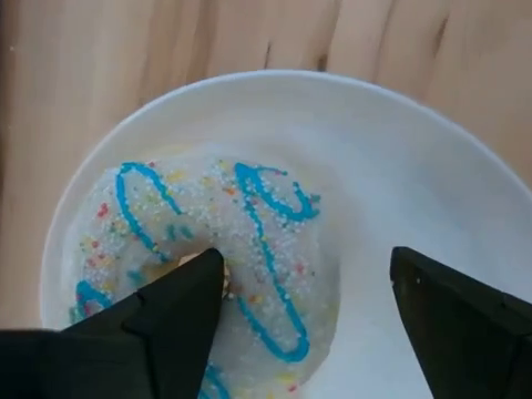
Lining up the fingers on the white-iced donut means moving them 35 mm left and 24 mm up.
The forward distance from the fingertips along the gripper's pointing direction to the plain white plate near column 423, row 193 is 5 mm.
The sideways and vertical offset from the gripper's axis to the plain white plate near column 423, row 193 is 34 mm right and 22 mm up.
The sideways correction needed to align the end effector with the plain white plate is 34 mm right.
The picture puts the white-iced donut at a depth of 91 mm.
